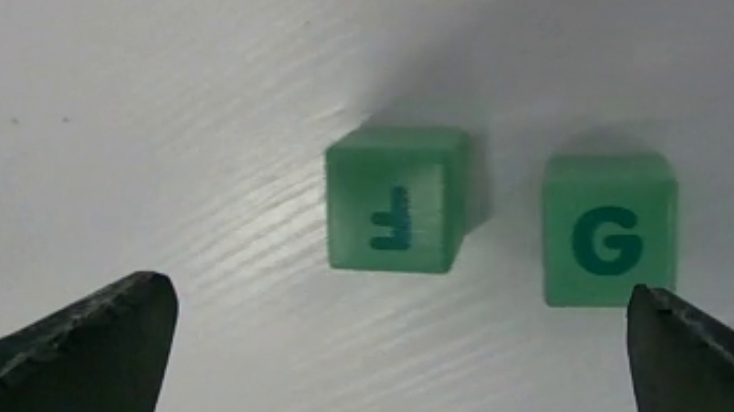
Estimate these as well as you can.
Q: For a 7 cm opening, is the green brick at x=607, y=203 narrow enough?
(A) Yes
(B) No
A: A
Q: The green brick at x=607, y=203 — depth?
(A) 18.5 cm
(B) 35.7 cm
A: A
